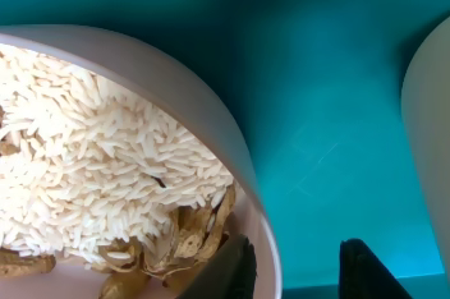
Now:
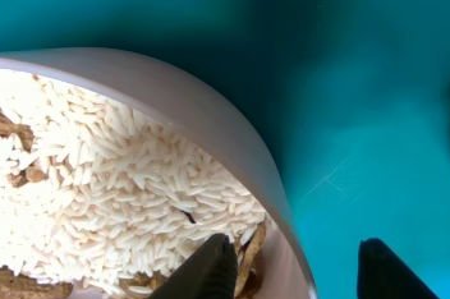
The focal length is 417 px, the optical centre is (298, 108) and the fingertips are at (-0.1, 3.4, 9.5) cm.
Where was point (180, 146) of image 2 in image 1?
[146, 114]
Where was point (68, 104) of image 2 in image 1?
[34, 78]
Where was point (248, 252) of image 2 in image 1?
[219, 214]
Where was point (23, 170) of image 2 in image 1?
out of view
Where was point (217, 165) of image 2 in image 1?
[183, 131]
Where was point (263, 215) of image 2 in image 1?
[231, 178]
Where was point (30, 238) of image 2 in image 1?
[7, 211]
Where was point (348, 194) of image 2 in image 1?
[312, 157]
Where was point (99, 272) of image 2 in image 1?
[77, 241]
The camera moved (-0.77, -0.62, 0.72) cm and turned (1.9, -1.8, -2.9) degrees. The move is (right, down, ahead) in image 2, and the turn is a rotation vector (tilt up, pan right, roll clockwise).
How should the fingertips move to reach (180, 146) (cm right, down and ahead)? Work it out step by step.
Same point in image 1: (146, 114)
Lens distortion: small
Without the rotation = (146, 114) rotated by (-1.9, 1.8, 2.9) degrees = (160, 120)
Shift in y = 120 - 146 = -26 px
Pixels from centre = 120 - 108 = 12 px
Depth = (focal length * move down - pixels from centre * move ahead) / shift = (417 * (-0.62) - 12 * 0.72) / (-26) = (-258.54 - 8.64) / (-26) = -267.18 / (-26) = 10.3 cm
Right of the camera = (x - centre x) * depth / focal length = (180 - 298) * 10.3 / 417 = -2.9 cm
Down from the camera = (y - centre y) * depth / focal length = (146 - 108) * 10.3 / 417 = 0.9 cm
Offset = (right, down, depth) - fingertips = (-2.9, 0.9, 10.3) - (-0.1, 3.4, 9.5) = (-2.8, -2.5, 0.8) cm
Between the fingers? no
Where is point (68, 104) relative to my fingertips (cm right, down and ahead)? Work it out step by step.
Same point in image 1: (34, 78)
Lens distortion: small
Without the rotation = (34, 78) rotated by (-1.9, 1.8, 2.9) degrees = (54, 80)
Shift in y = 80 - 104 = -24 px
Pixels from centre = 80 - 108 = -28 px
Depth = (focal length * move down - pixels from centre * move ahead) / shift = (417 * (-0.62) - (-28) * 0.72) / (-24) = (-258.54 - (-20.16)) / (-24) = -238.38 / (-24) = 9.9 cm
Right of the camera = (x - centre x) * depth / focal length = (68 - 298) * 9.9 / 417 = -5.5 cm
Down from the camera = (y - centre y) * depth / focal length = (104 - 108) * 9.9 / 417 = -0.1 cm
Offset = (right, down, depth) - fingertips = (-5.5, -0.1, 9.9) - (-0.1, 3.4, 9.5) = (-5.4, -3.5, 0.4) cm
Between the fingers? no
